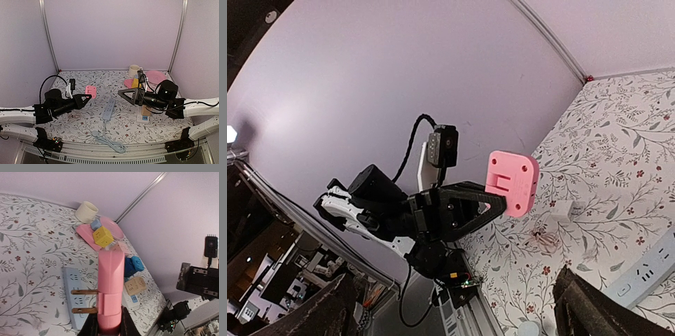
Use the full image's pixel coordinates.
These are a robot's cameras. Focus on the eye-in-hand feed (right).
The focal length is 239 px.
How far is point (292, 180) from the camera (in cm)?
65.0
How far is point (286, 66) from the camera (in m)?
0.578
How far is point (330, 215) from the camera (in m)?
0.529
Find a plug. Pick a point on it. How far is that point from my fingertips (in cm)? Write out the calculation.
Where the fingertips would meet: at (455, 288), depth ~ 9.3 cm
Plug: at (512, 182), depth ~ 23.7 cm
Ahead = object depth - fingertip depth = 23.7 - 9.3 = 14.4 cm
Right of the fingertips ~ 5.9 cm
Down from the fingertips ~ -3.7 cm
Straight-line distance = sqrt(ahead**2 + right**2 + down**2) = sqrt(14.4**2 + 5.9**2 + (-3.7)**2) = 16.0 cm
